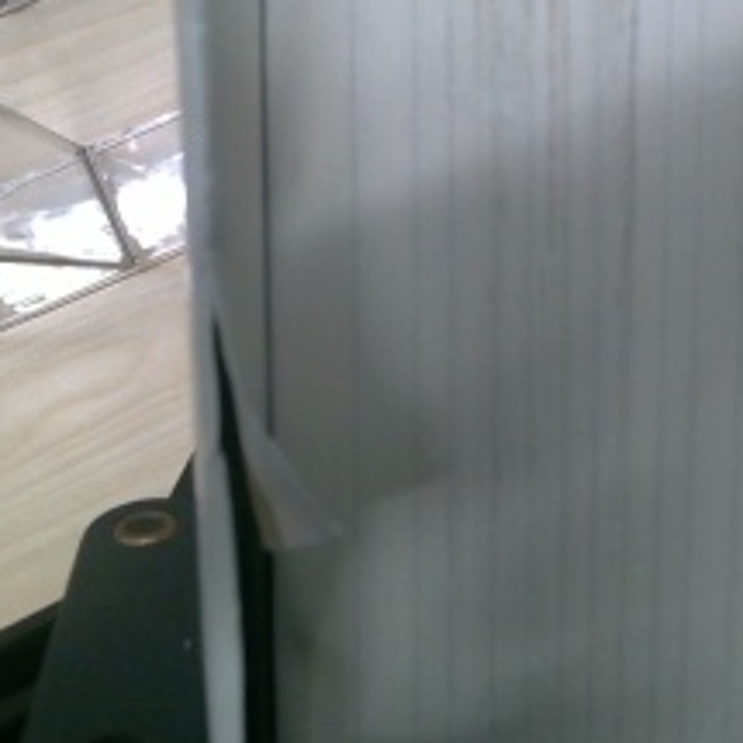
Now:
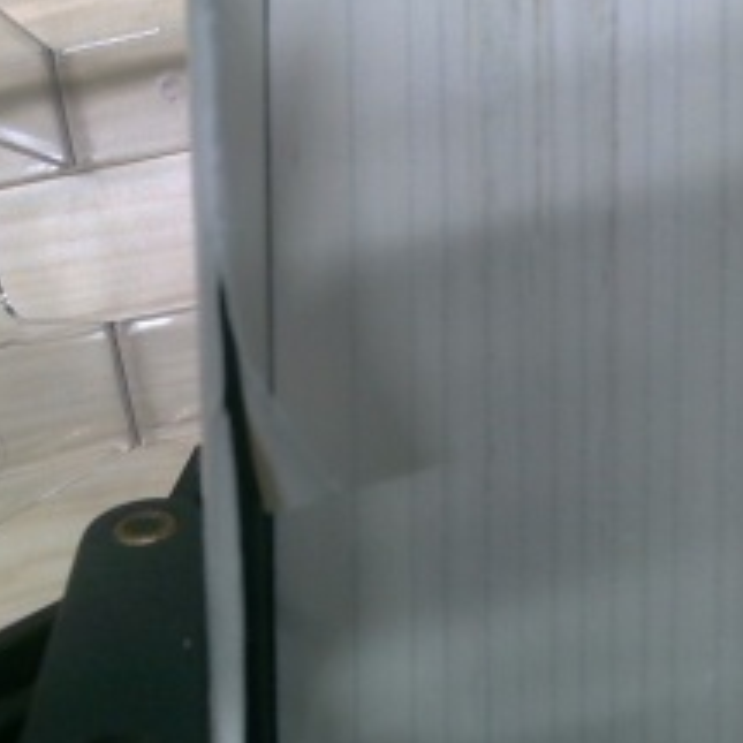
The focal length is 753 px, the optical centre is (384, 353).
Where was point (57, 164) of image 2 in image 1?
out of view
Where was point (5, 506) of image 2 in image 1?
[15, 362]
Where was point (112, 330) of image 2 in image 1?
[87, 162]
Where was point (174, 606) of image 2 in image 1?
on the gripper
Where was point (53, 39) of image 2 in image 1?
out of view
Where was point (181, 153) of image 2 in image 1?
out of view
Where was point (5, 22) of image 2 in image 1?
out of view
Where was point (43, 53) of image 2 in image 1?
out of view
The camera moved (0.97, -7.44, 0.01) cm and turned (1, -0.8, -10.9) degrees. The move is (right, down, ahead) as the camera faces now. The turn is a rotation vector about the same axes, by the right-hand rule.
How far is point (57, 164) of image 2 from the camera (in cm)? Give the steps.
Match in image 1: out of view, so can't triangulate
Depth ≈ 26.7 cm
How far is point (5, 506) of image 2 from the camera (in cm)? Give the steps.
Match in image 1: (15, 362)
Lens distortion: small
With the camera's turn undone = (15, 362) rotated by (-1, 0.8, 10.9) degrees = (32, 307)
Shift in y = 307 − 506 = -199 px
Pixels from centre = 307 − 353 = -46 px
Depth = (focal length × move down − pixels from centre × move ahead) ÷ shift = (753 × (-7.44) − (-46) × 0.01) ÷ (-199) = (-5602.32 − (-0.46)) ÷ (-199) = -5601.86 ÷ (-199) = 28.2 cm
